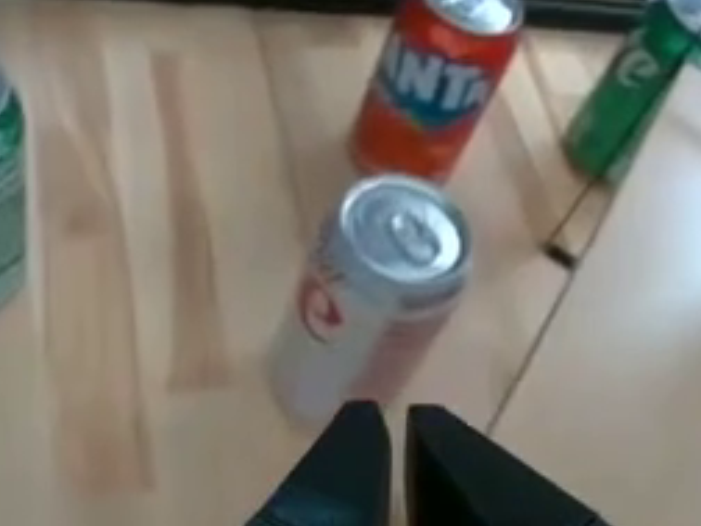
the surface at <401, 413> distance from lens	44 cm
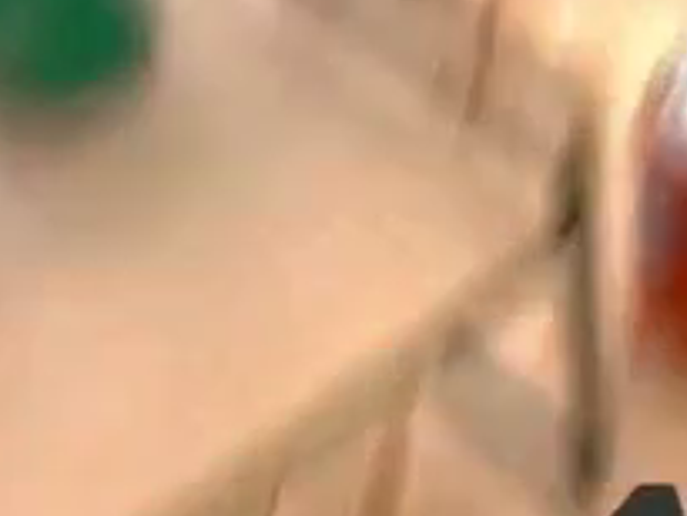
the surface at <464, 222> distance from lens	27 cm
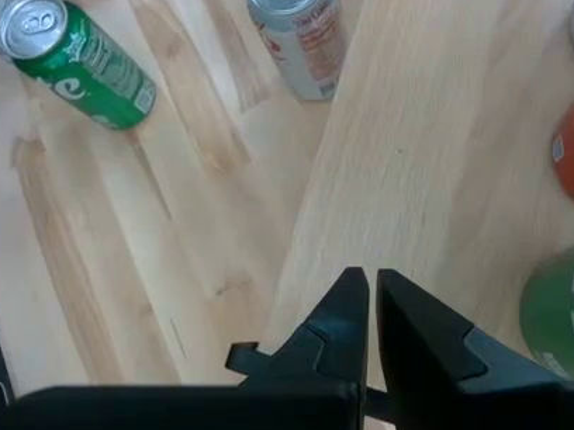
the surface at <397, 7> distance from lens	25 cm
